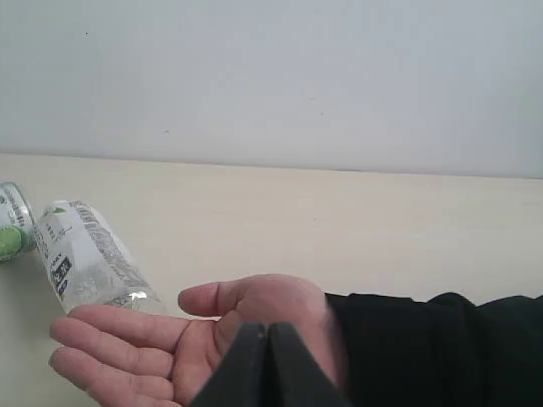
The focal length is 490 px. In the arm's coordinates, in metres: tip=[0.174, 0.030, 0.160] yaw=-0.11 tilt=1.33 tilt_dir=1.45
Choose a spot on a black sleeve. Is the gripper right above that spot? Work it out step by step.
Black sleeve: pixel (466, 371)
Spot straight below the gripper: below the picture
Error right in the picture ≈ 0.096 m
Error up in the picture ≈ 0.064 m
Picture right, in the arm's axes = (cos(yaw), sin(yaw)) = (cos(-0.11), sin(-0.11)) = (0.994, -0.110)
Picture up, in the arm's axes = (-sin(yaw), cos(yaw)) = (0.110, 0.994)
Move = error right × picture right + error up × picture up = 0.096 × (0.994, -0.110) + 0.064 × (0.110, 0.994) = (0.102, 0.053) m
New position = tip + move = (0.174, 0.030) + (0.102, 0.053) = (0.276, 0.083) m
Distance to move = √(0.102² + 0.053²) = 0.115 m
Lined up (within 0.02 m)? 0.115 ≥ 0.02, so no
